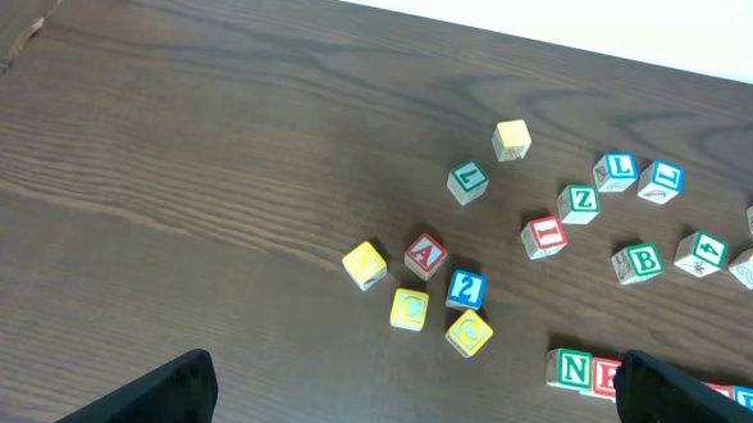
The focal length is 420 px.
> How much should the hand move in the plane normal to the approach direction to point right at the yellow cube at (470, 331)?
right 5.1 centimeters / down 16.9 centimeters
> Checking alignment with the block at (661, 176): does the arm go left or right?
right
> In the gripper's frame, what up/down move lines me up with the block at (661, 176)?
down 6.9 centimeters
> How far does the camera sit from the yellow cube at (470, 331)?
36.3 centimeters
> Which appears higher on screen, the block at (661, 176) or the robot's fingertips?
the block at (661, 176)
